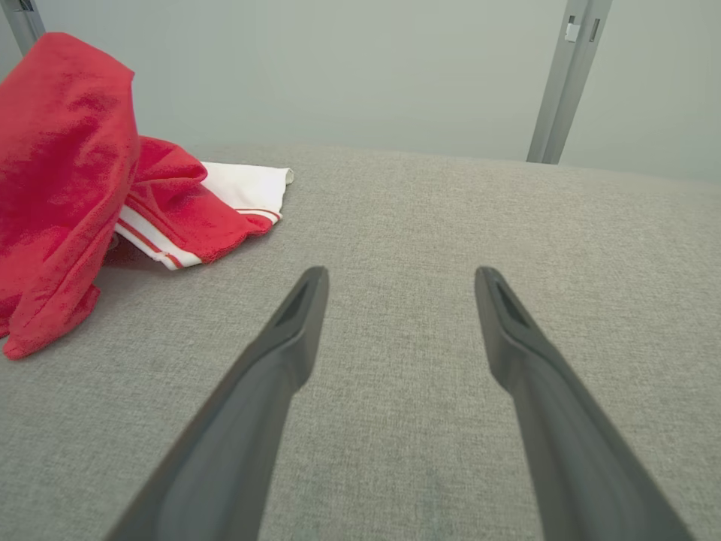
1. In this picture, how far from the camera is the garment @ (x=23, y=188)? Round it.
~21 cm
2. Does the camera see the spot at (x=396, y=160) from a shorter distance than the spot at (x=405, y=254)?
No
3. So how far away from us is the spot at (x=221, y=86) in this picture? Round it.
~73 cm
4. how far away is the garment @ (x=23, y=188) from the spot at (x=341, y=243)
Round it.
~19 cm
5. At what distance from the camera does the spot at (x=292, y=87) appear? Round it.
~71 cm
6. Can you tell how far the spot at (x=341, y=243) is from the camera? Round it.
~28 cm
